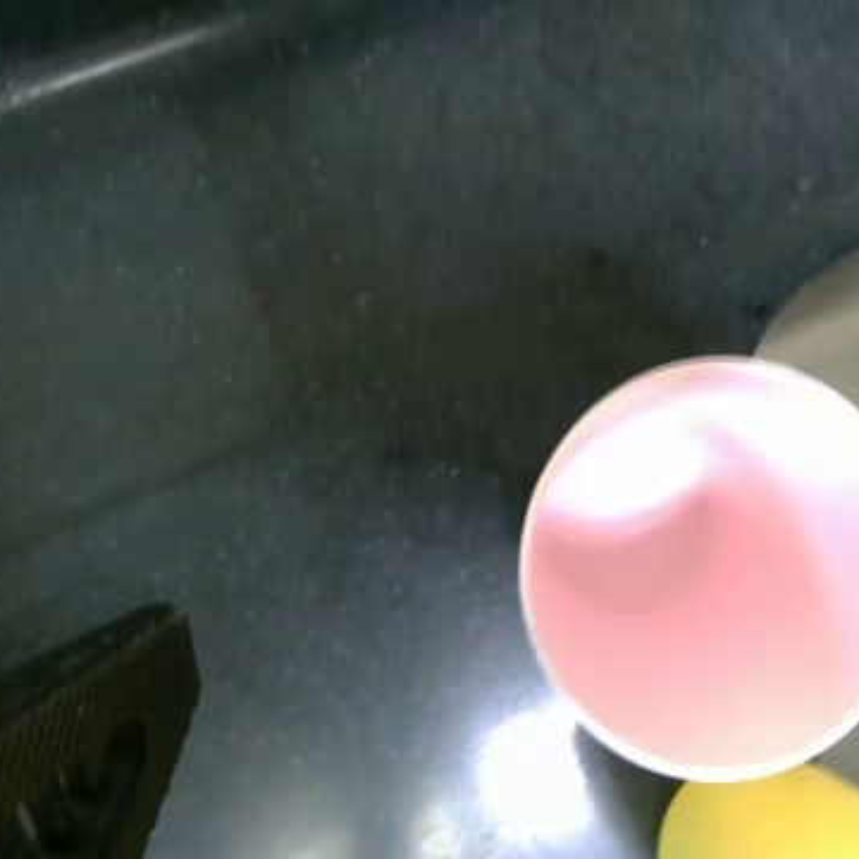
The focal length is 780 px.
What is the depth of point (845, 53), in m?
0.26
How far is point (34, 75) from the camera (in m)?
0.22
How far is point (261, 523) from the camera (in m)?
0.22
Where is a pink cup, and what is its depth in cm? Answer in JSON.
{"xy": [736, 678], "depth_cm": 17.0}
